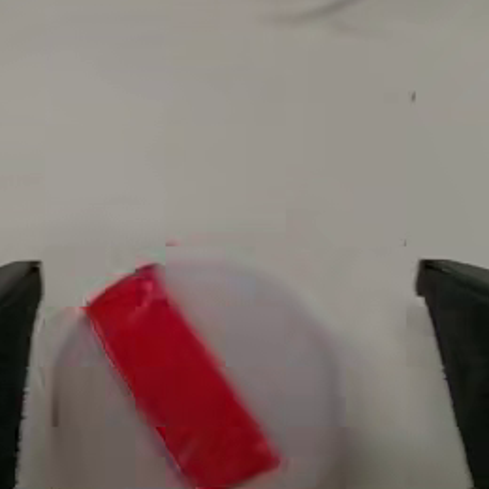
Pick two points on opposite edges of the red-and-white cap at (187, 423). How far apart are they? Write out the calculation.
Physical size: about 3.6 cm
Edges: (53, 423), (341, 423)
Size in the image = 341 - 53 = 288 px
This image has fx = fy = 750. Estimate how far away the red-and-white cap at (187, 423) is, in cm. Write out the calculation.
Distance = focal length * physical size / size in the image = 750 * 3.6 / 288 = 9.4 cm
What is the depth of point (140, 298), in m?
0.095
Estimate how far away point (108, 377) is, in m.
0.094
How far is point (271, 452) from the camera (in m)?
0.088
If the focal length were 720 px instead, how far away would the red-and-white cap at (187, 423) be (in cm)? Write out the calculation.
Distance = focal length * physical size / size in the image = 720 * 3.6 / 288 = 9.0 cm
